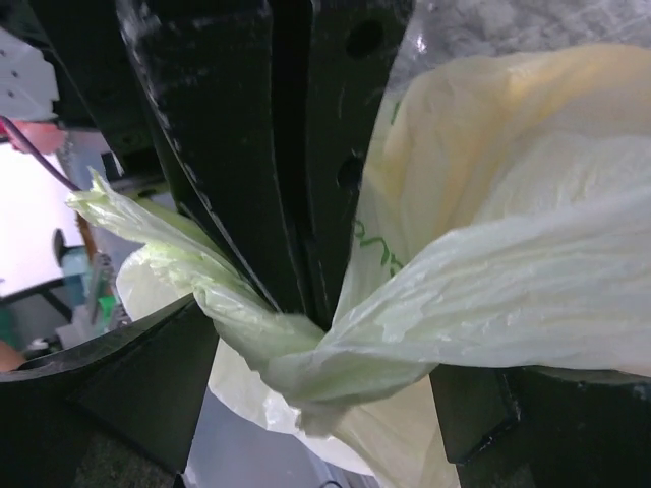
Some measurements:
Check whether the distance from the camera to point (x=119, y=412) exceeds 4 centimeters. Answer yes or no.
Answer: yes
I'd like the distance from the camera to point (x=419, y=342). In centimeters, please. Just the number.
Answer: 8.6
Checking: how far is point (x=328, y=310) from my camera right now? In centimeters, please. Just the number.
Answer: 11.3
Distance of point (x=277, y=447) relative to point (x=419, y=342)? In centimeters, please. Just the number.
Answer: 44.5
